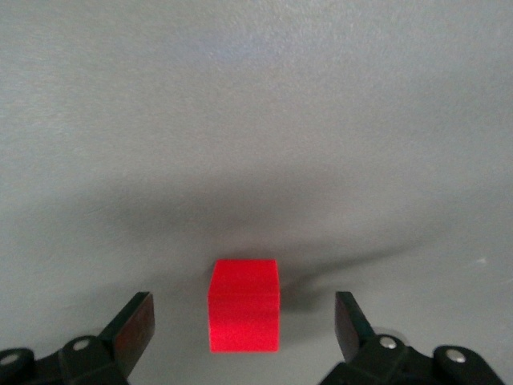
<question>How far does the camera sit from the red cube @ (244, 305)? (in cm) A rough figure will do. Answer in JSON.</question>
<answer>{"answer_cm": 14}</answer>
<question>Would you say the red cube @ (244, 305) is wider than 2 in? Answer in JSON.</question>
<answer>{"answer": false}</answer>
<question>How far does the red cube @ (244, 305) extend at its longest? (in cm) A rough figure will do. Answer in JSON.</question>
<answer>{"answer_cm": 5}</answer>
